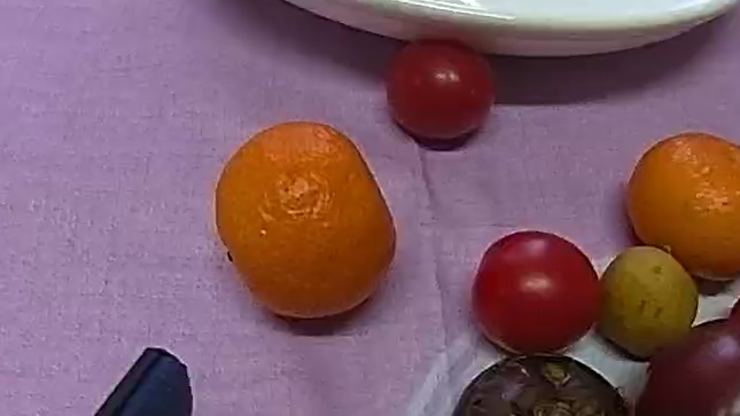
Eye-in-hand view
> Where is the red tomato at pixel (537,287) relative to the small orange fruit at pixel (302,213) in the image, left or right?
Right
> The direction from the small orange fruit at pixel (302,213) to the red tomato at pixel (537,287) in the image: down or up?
Down
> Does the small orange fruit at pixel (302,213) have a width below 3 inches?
Yes
